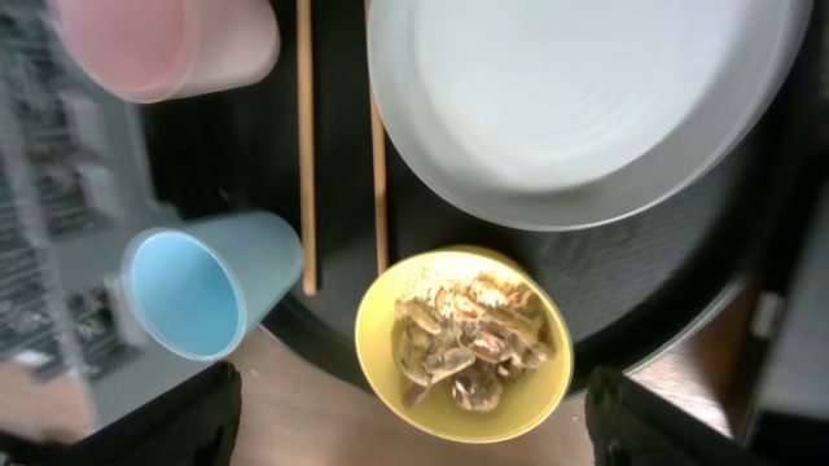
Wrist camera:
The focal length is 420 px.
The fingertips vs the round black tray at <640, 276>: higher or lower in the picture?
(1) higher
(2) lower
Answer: 2
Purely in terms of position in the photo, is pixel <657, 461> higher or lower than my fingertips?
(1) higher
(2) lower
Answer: 2
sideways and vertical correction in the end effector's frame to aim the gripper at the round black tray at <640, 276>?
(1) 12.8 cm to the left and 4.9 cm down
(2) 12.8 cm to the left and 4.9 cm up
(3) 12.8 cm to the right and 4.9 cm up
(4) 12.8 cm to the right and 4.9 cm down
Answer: 4
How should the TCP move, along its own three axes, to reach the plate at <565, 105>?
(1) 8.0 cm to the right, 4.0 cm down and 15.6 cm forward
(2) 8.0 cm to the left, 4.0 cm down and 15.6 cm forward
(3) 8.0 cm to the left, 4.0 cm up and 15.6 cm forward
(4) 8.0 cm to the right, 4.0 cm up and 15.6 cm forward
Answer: 4
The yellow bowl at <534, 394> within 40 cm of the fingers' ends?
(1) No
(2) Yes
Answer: 2
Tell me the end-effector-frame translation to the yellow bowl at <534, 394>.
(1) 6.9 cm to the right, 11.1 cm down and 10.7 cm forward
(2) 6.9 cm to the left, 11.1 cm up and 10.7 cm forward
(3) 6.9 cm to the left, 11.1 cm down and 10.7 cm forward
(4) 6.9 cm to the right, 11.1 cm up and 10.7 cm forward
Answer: 1
